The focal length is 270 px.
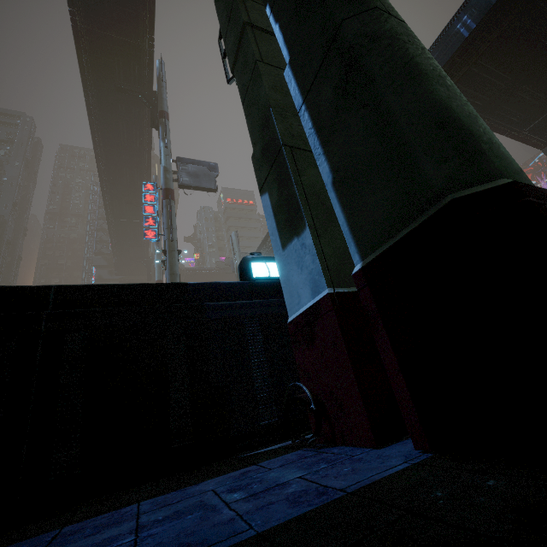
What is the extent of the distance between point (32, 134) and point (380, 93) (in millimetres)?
92197

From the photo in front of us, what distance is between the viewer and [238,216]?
71.8m

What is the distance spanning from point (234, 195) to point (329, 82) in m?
76.1

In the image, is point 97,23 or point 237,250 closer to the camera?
point 97,23

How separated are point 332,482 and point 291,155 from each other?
112 inches

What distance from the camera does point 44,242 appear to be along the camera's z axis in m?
78.5

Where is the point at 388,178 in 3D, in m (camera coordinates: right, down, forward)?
(0.72, -0.60, 1.72)

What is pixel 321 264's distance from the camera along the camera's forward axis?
239cm

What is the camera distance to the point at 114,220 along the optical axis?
133 feet

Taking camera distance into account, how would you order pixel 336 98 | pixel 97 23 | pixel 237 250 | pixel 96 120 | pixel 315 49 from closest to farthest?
pixel 336 98, pixel 315 49, pixel 97 23, pixel 96 120, pixel 237 250

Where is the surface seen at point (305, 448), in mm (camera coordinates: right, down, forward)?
(278, 1517, 2373)

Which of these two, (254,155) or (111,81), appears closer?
(254,155)

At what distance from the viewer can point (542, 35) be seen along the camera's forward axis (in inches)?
551

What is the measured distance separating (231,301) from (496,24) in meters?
18.0

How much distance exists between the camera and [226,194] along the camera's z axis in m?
73.9

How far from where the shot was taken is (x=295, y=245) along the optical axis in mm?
2770

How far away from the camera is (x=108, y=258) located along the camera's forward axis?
5597 cm

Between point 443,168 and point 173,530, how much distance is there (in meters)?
2.17

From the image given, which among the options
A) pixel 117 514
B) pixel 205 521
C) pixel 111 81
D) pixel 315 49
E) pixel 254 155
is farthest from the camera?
pixel 111 81

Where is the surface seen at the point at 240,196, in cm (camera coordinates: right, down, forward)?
(-910, -2139, 7562)

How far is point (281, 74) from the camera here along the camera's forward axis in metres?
3.88

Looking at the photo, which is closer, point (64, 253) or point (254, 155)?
point (254, 155)

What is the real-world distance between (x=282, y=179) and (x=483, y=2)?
1676cm
